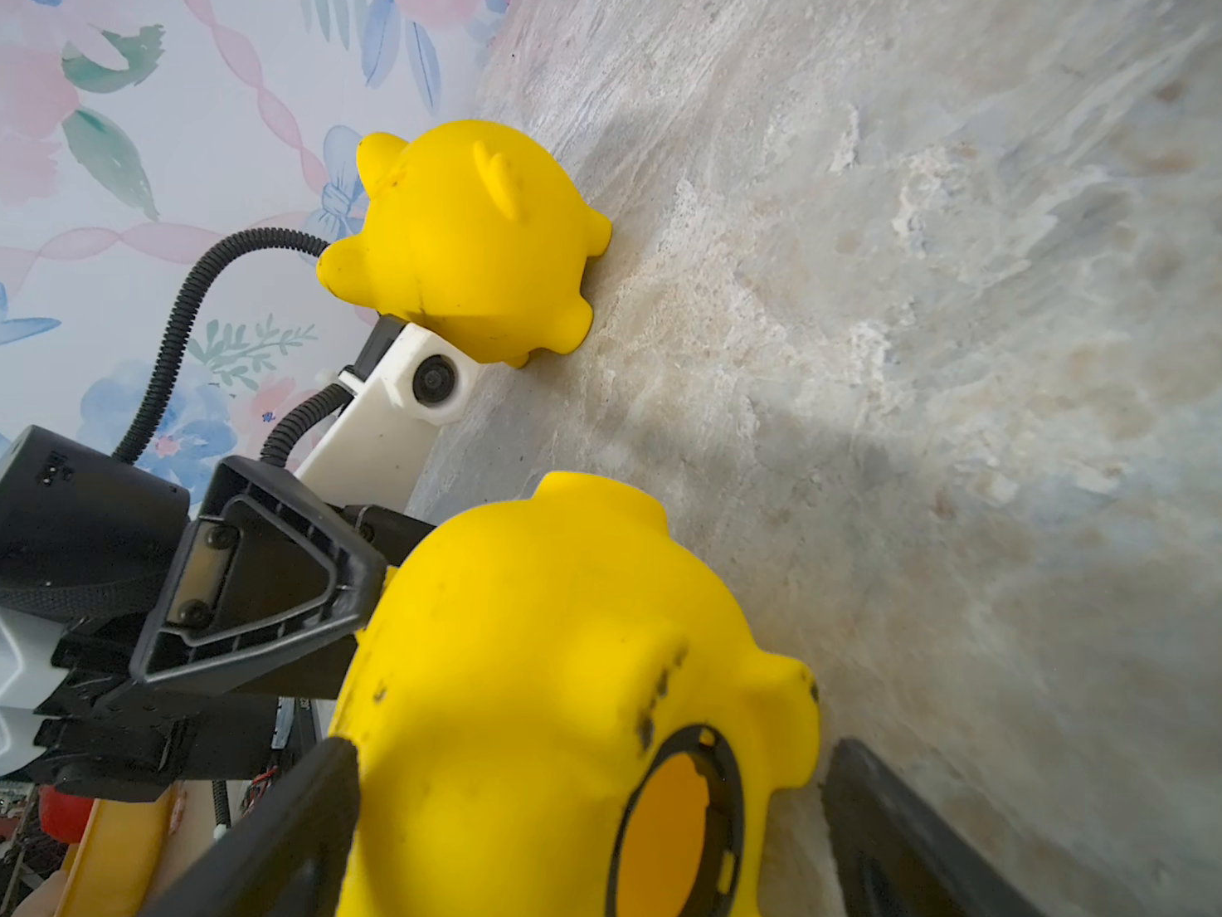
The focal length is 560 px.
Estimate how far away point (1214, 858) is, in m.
0.091
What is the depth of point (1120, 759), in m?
0.101
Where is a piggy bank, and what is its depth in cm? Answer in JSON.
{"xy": [481, 233], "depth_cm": 22.9}
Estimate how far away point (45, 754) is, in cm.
29.1
